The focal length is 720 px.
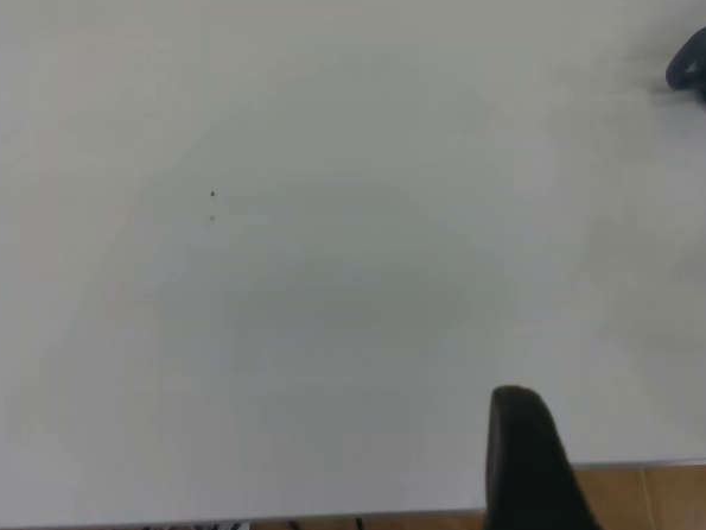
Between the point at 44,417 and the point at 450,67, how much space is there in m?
0.41

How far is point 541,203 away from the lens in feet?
1.78

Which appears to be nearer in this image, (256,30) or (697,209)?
(697,209)

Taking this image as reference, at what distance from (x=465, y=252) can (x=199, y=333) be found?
0.20 meters

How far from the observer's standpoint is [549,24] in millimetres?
625

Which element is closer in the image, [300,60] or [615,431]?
[615,431]

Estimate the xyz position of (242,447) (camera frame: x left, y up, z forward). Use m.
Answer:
(0.070, -0.117, 0.467)

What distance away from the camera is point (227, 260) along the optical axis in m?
0.53

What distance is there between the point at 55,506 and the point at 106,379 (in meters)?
0.08

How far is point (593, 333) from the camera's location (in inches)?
19.52

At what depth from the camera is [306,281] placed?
0.52 meters

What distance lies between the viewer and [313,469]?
1.507 ft

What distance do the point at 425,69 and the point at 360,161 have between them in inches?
4.17

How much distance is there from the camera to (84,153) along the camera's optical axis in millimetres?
572

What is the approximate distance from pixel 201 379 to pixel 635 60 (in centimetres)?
43.3

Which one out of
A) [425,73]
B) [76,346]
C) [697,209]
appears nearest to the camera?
[76,346]

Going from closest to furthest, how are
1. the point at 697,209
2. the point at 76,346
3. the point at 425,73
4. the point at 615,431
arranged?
the point at 615,431, the point at 76,346, the point at 697,209, the point at 425,73

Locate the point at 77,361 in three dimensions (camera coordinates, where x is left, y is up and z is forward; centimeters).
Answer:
(18.4, -6.5, 49.6)

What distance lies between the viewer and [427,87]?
0.60 m

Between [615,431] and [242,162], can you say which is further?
[242,162]

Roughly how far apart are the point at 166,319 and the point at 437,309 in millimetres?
188

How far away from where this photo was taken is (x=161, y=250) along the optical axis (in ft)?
1.75

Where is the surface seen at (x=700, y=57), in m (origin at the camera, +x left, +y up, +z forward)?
(-0.257, 0.154, 0.539)
